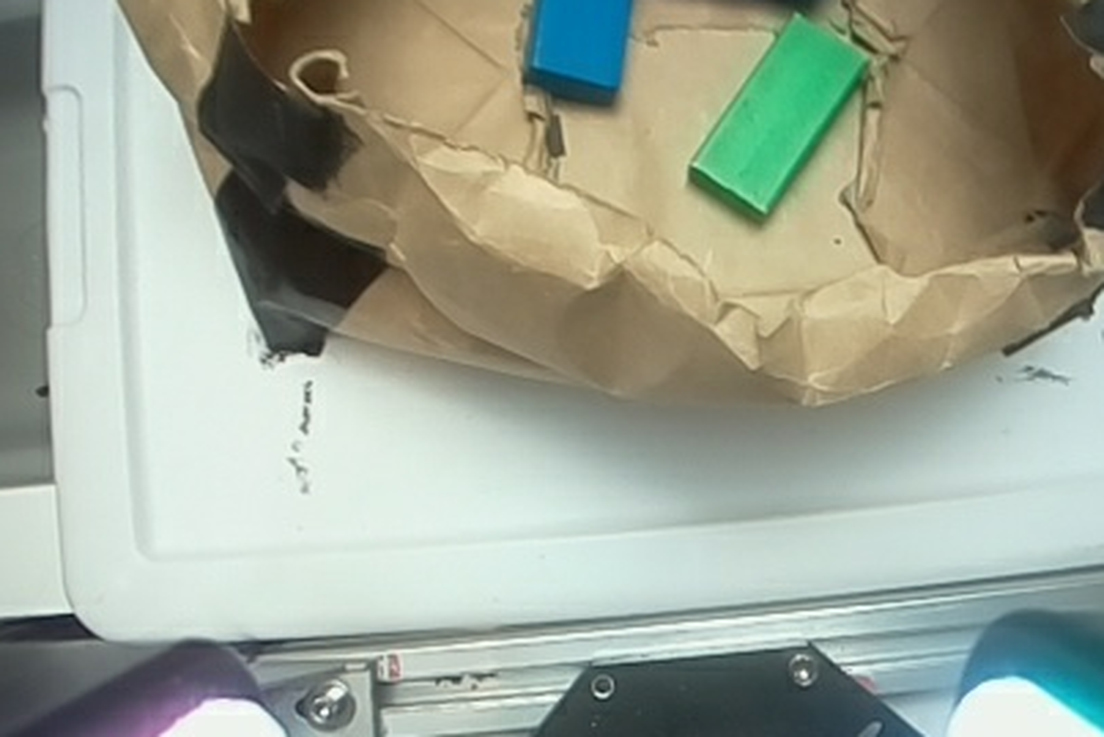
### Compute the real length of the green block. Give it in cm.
about 6.5 cm

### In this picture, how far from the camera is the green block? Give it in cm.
about 28.7 cm

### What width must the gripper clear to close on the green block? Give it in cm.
about 3.0 cm

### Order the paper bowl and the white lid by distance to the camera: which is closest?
the paper bowl

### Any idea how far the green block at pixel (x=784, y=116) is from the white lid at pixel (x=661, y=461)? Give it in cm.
about 11.7 cm

